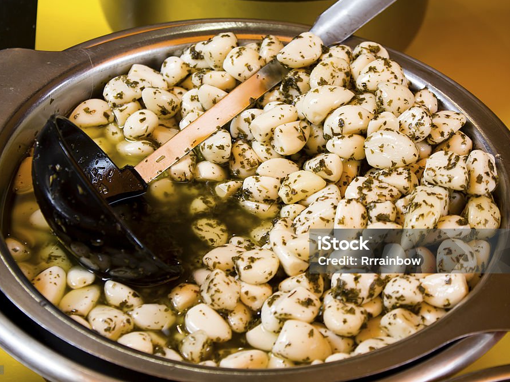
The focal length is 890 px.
Check whether the width of the marinated garlic clove at pixel (300, 342) is under 2in. Format: JSON

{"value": true}

Any idea how far the black plastic ladle at pixel (94, 213) is from the marinated garlic clove at pixel (300, 342) (inches)? Format: JSON

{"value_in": 4.4}

